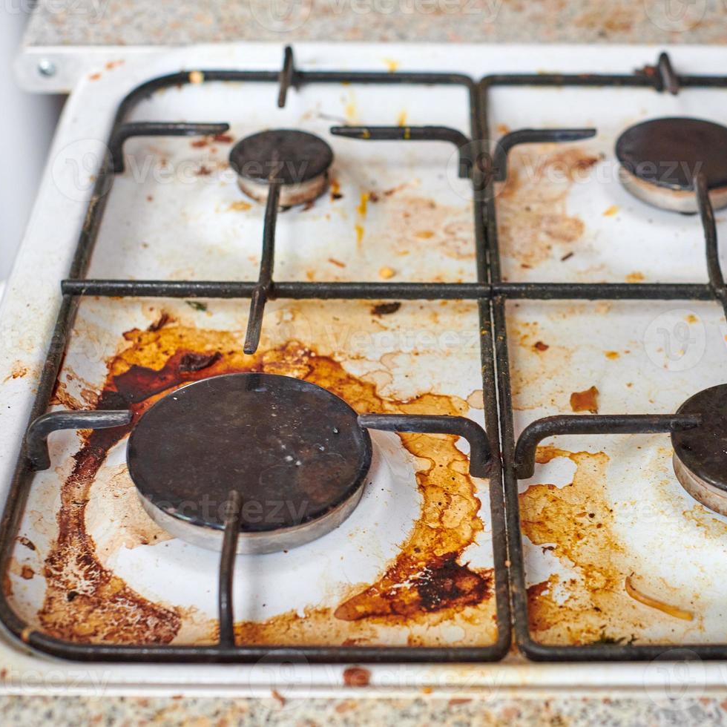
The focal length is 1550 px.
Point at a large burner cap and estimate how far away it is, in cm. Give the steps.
Pixel: (250, 458)
Edge pixels: (127, 460), (368, 460)
Size in pixels = 368 - 127 = 241 px
Actual size ~ 10.3 cm
Depth = focal length * actual size / size in pixels = 1550 * 10.3 / 241 = 66.2 cm
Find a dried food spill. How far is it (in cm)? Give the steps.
Pixel: (359, 606)
Edge pixels: (64, 482), (489, 570)
Size in pixels = sqrt((489 - 64)**2 + (570 - 482)**2) = 434 px
Actual size ~ 18.7 cm
Depth = focal length * actual size / size in pixels = 1550 * 18.7 / 434 = 66.8 cm
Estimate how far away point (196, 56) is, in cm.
90.8
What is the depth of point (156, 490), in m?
0.65
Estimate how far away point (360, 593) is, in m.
0.66
